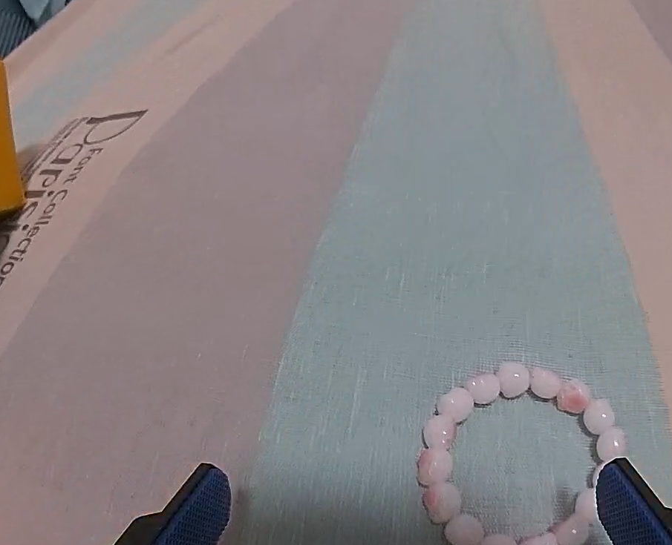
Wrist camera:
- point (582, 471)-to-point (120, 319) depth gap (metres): 0.067
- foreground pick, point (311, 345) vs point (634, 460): point (634, 460)
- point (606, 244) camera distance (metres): 0.191
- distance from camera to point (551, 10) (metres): 0.423
